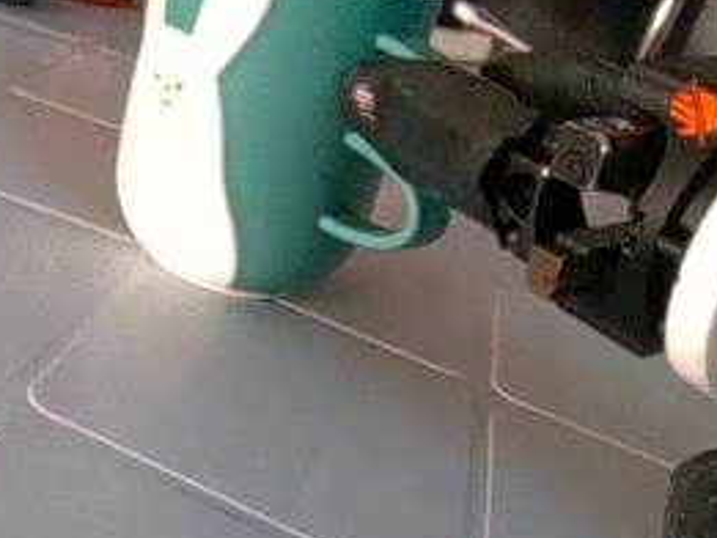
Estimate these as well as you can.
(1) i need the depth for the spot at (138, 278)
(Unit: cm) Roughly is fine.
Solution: ~31 cm
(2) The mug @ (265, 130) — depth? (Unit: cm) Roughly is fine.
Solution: ~30 cm
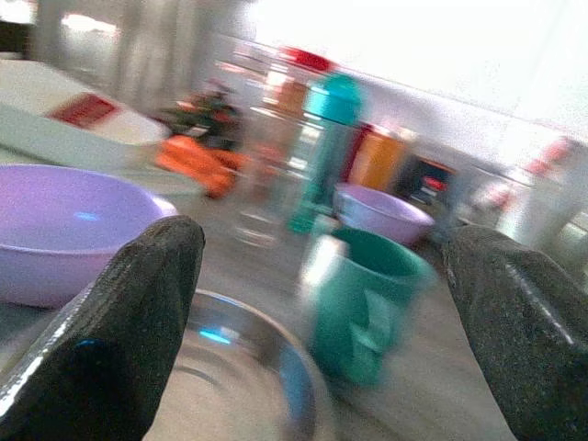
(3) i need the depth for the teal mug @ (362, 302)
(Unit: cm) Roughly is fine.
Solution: ~23 cm
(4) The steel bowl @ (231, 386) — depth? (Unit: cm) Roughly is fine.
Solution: ~21 cm
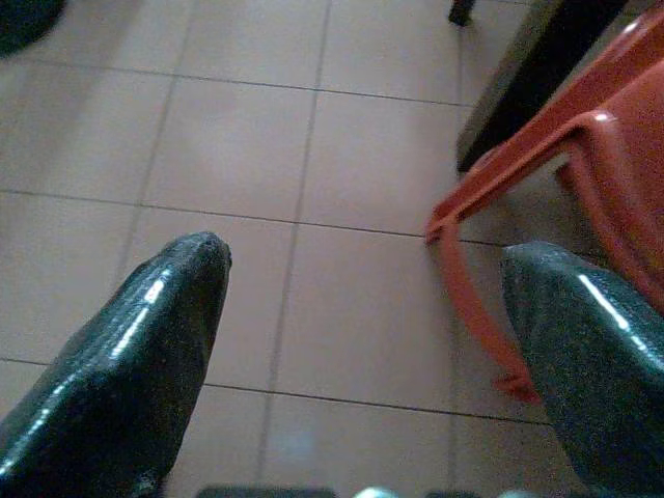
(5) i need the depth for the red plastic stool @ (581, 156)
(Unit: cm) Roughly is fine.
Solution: ~34 cm
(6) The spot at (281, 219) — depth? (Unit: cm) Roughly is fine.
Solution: ~80 cm
